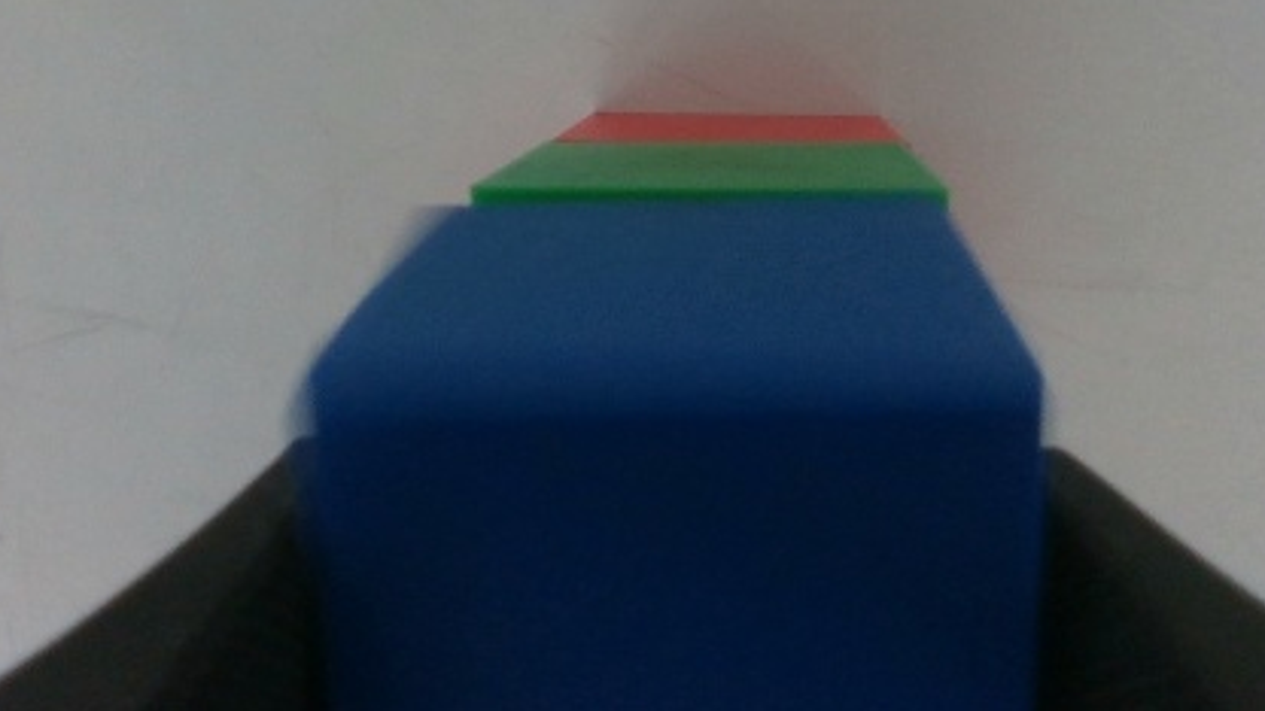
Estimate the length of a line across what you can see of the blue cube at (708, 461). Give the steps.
True size: about 5.2 cm
Endpoints: (308, 461), (1038, 461)
Size in pixels = 1038 - 308 = 730 px
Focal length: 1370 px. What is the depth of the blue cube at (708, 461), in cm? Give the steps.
Distance = focal length * true size / size in pixels = 1370 * 5.2 / 730 = 9.8 cm
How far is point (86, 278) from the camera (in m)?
0.251
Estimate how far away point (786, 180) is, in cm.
16.5
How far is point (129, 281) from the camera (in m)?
0.252
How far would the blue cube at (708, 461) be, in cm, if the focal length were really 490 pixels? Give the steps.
Distance = focal length * true size / size in pixels = 490 * 5.2 / 730 = 3.5 cm
